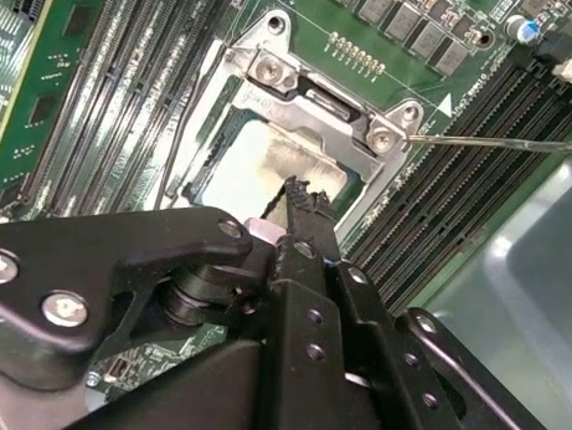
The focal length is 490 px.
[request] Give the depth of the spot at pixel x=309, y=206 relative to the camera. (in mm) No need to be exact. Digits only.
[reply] 157
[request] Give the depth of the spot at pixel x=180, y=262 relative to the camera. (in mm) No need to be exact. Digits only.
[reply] 98
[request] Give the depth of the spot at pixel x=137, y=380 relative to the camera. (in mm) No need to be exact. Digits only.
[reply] 234
